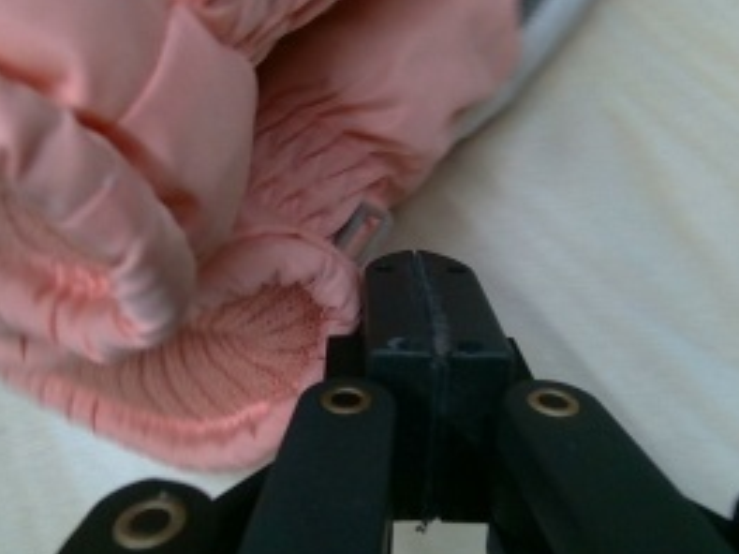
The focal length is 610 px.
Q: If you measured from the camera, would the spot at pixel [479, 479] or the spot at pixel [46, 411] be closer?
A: the spot at pixel [479, 479]
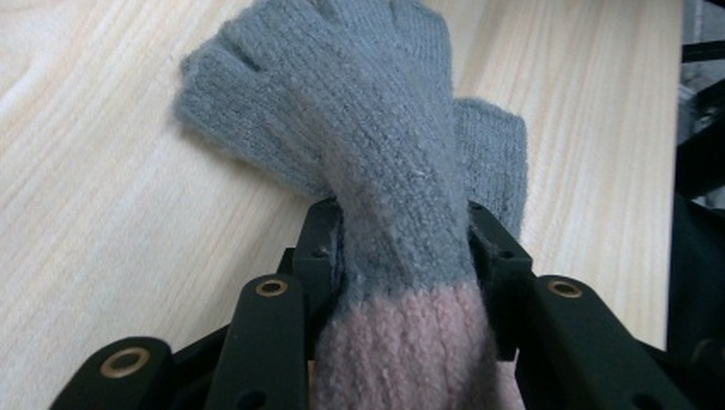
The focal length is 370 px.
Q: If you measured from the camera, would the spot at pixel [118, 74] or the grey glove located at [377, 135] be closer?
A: the grey glove located at [377, 135]
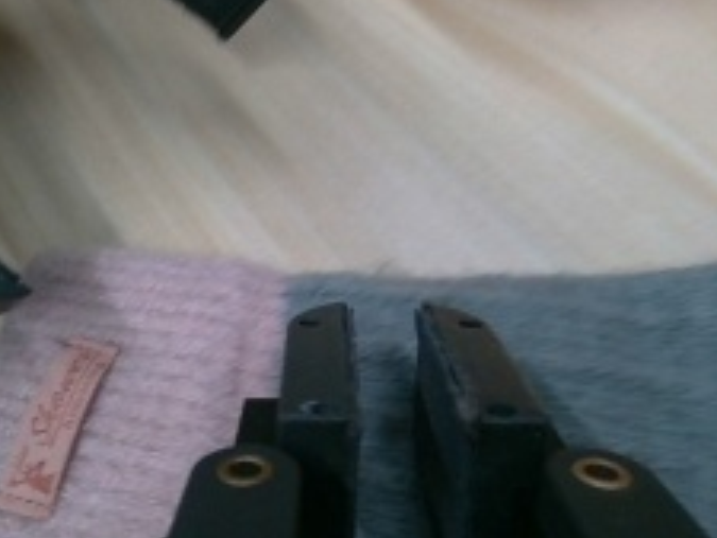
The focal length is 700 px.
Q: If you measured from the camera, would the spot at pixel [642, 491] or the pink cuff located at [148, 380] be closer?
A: the spot at pixel [642, 491]
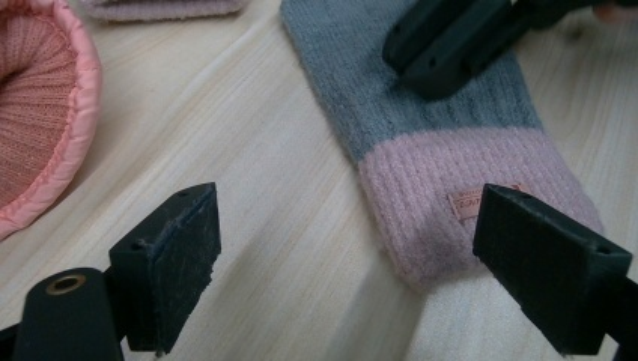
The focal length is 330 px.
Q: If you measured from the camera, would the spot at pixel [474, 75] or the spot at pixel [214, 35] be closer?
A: the spot at pixel [474, 75]
